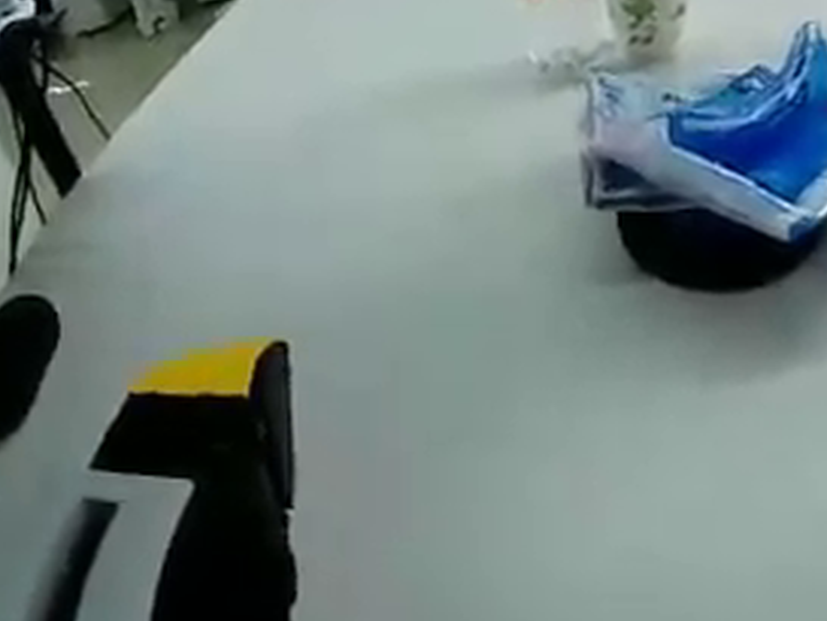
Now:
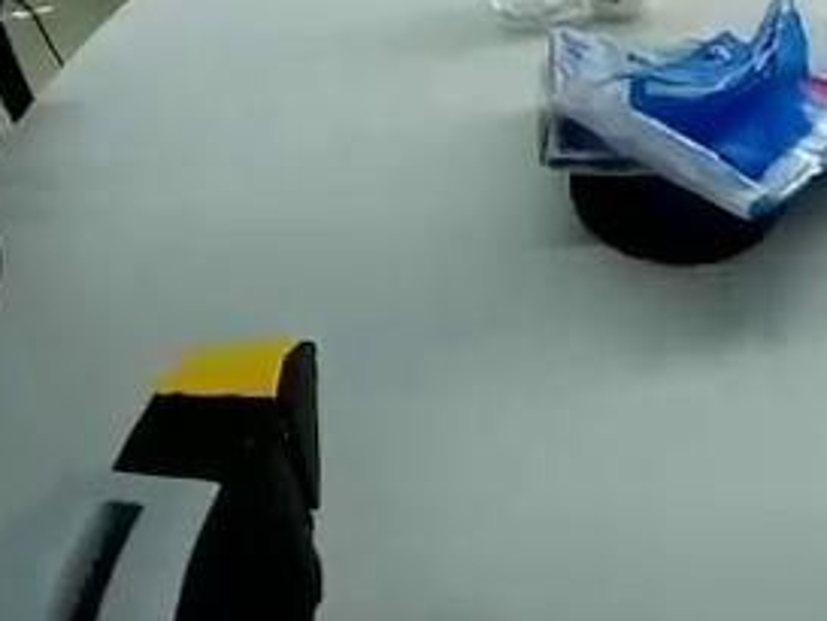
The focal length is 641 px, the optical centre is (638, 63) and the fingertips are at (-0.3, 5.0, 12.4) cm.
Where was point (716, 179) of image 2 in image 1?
[754, 205]
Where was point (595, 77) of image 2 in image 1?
[632, 118]
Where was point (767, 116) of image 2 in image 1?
[801, 141]
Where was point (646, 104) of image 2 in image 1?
[684, 139]
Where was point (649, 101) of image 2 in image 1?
[687, 136]
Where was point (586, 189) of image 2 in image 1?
[632, 226]
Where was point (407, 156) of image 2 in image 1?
[454, 206]
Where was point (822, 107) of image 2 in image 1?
out of view
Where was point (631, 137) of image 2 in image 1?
[671, 173]
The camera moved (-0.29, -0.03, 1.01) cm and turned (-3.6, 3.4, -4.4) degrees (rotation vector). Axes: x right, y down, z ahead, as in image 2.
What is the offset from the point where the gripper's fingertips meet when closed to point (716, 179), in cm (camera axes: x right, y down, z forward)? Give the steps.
Match in image 1: (754, 205)
Lens distortion: too large to triangulate
Depth ≈ 21.8 cm
Right of the camera = (x - centre x) * depth / focal length = (716 - 638) * 21.8 / 641 = 2.7 cm
Down from the camera = (y - centre y) * depth / focal length = (179 - 63) * 21.8 / 641 = 3.9 cm
From the fingertips = (right, down, depth) - fingertips = (2.7, 3.9, 21.8) - (-0.3, 5.0, 12.4) = (3.0, -1.1, 9.4) cm
Would closing now pinch that exact spot? no
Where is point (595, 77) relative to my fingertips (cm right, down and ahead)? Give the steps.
Match in image 1: (632, 118)
Lens distortion: small
Corrected for the turn = (632, 118) rotated by (3.6, -3.4, 4.4) degrees = (591, 76)
Parallax in x = 591 - 595 = -4 px, too small to triangulate
Depth ≈ 30.9 cm
Right of the camera = (x - centre x) * depth / focal length = (595 - 638) * 30.9 / 641 = -2.1 cm
Down from the camera = (y - centre y) * depth / focal length = (77 - 63) * 30.9 / 641 = 0.7 cm
From the fingertips = (right, down, depth) - fingertips = (-2.1, 0.7, 30.9) - (-0.3, 5.0, 12.4) = (-1.8, -4.3, 18.5) cm
Would closing now pinch that exact spot? no
